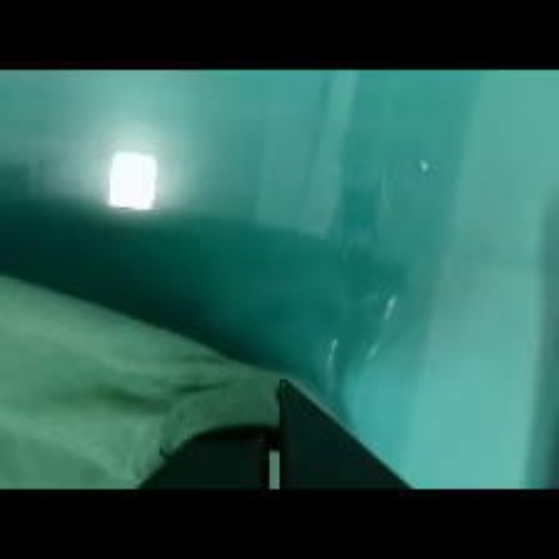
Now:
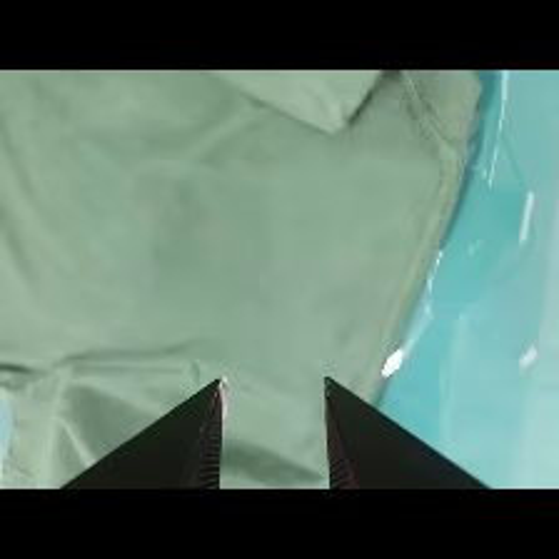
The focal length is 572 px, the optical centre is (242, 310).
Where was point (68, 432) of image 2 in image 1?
out of view
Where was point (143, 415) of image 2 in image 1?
out of view
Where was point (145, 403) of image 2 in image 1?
out of view
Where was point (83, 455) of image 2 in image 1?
out of view
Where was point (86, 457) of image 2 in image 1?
out of view
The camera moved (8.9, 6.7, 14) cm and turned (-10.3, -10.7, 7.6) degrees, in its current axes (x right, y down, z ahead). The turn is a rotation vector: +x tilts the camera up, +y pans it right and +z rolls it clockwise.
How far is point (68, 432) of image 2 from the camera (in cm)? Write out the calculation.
Match in image 1: out of view, so can't triangulate
Depth ≈ 37.3 cm
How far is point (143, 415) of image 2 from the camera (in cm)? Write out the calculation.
Match in image 1: out of view, so can't triangulate
Depth ≈ 36.1 cm
